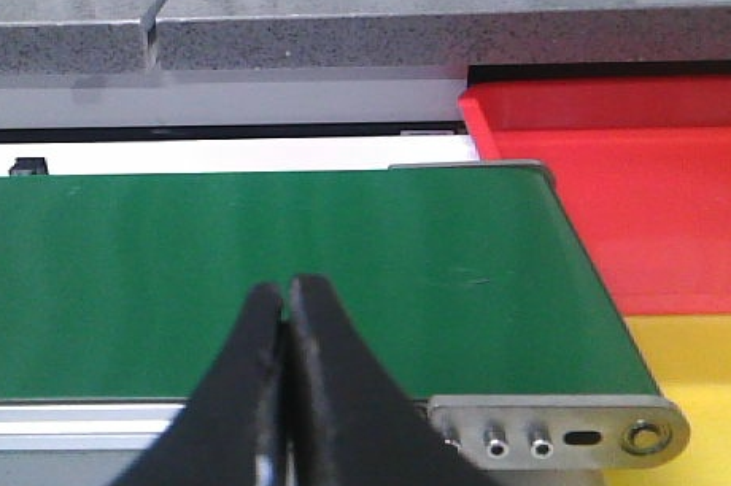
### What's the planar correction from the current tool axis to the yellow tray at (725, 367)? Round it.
right: 7 inches / down: 6 inches

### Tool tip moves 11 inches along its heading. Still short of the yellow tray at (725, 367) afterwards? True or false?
false

